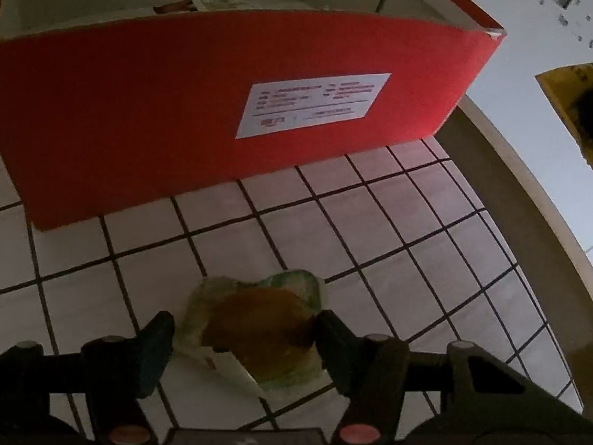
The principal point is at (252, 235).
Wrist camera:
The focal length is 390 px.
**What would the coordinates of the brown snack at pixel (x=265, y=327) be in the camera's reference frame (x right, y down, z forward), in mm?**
[7, 35, 134]

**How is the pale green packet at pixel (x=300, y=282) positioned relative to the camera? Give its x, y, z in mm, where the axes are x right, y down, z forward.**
[23, 23, 161]

